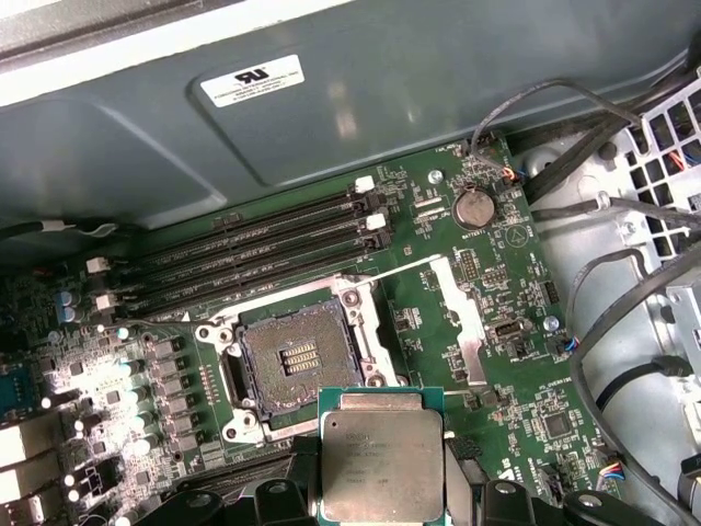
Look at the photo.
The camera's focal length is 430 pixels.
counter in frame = No.
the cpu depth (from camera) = 0.143m.
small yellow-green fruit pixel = No small yellow-green fruit in this image.
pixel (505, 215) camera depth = 0.237m.
